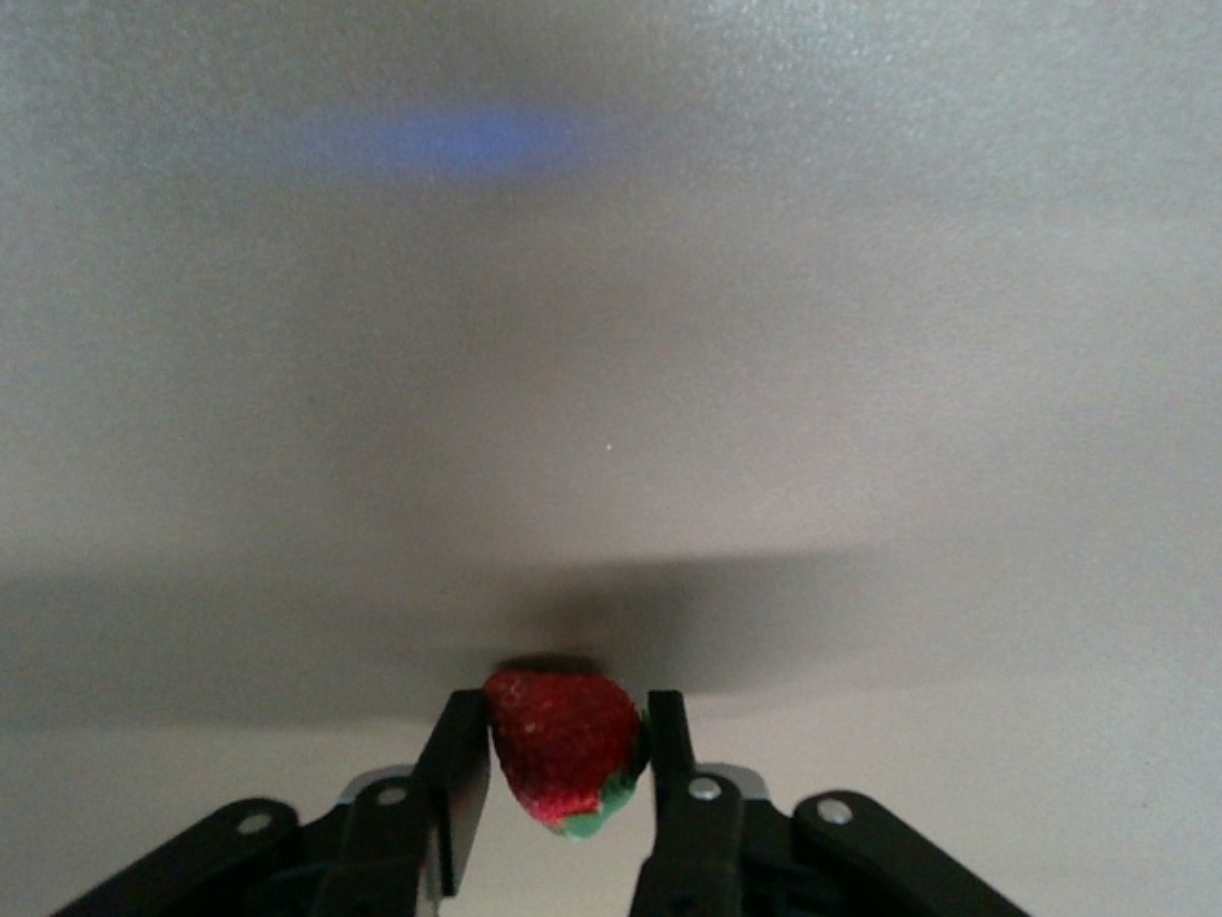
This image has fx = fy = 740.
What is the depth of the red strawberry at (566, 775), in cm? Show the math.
Real span ≈ 3.2 cm
Edges: (566, 671), (566, 835)
Span in the image = 835 − 671 = 164 px
Depth = focal length × real span / span in the image = 740 × 3.2 / 164 = 14.4 cm
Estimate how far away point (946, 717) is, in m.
0.180
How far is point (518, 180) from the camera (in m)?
0.113
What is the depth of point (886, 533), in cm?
15.1
